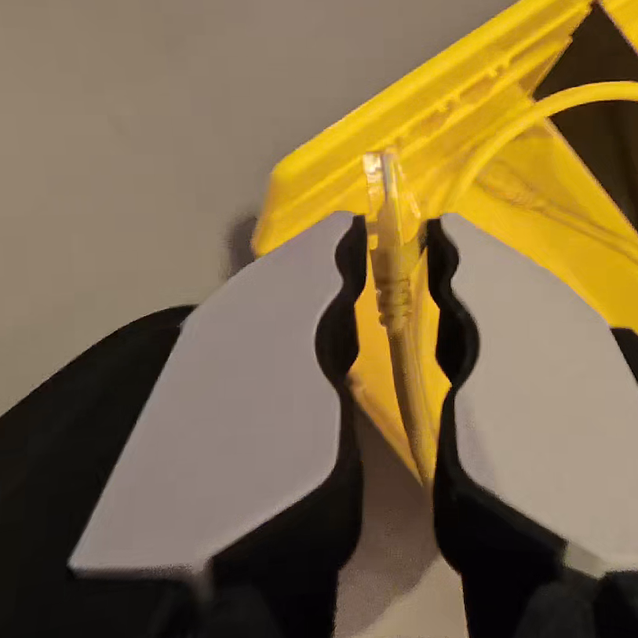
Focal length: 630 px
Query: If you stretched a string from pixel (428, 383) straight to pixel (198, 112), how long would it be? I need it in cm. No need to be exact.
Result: Around 15 cm, point to point.
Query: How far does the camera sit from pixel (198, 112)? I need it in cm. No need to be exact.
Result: Estimated at 28 cm.
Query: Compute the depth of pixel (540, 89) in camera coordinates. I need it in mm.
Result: Estimated at 271 mm.
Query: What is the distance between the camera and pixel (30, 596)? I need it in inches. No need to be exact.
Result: 3 in from the camera.
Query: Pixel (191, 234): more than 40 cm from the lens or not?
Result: no
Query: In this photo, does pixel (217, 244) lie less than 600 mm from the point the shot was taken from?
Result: yes
